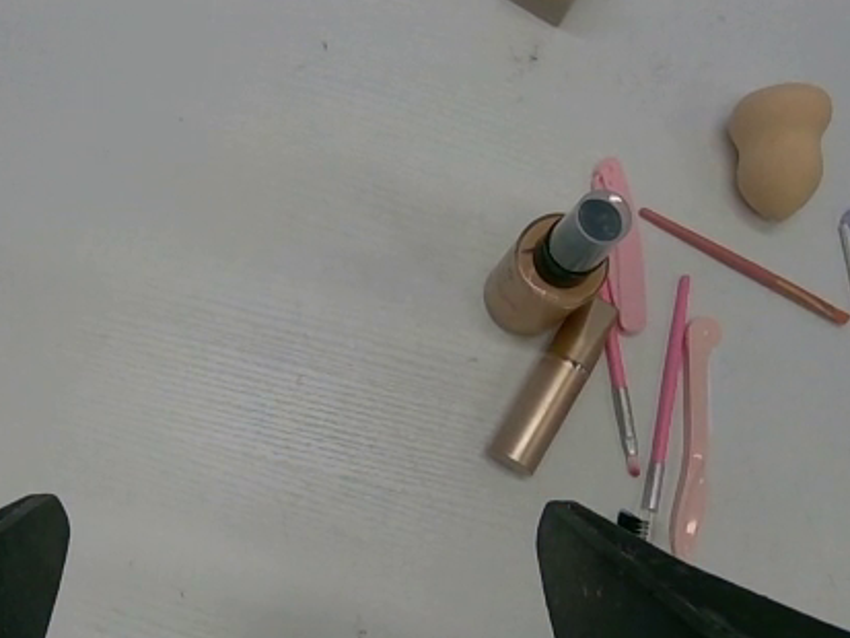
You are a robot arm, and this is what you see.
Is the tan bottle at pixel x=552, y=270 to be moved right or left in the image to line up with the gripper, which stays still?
Left.
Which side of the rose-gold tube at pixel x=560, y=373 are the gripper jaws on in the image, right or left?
Left.
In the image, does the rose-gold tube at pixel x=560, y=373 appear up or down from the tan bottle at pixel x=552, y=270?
Down.
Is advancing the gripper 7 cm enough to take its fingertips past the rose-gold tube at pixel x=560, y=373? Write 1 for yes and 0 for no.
0
